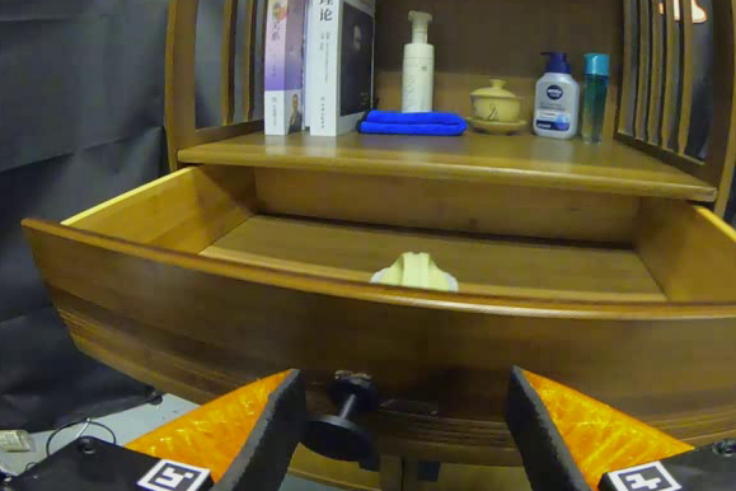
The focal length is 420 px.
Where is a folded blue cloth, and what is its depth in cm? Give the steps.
Position in the image: (411, 121)
Edge pixels: (361, 121), (467, 125)
Apparent size = √((467 - 361)² + (125 - 121)²) = 106 px
Physical size ≈ 13.4 cm
Depth = focal length × physical size / apparent size = 420 × 13.4 / 106 = 53.1 cm
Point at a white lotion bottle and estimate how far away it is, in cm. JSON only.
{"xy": [557, 101], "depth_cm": 52.9}
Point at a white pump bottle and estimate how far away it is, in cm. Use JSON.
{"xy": [418, 64], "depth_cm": 54.1}
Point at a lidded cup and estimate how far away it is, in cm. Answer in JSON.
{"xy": [496, 107], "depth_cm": 52.8}
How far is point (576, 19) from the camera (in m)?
0.564
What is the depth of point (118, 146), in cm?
74.1
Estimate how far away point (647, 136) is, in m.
0.471
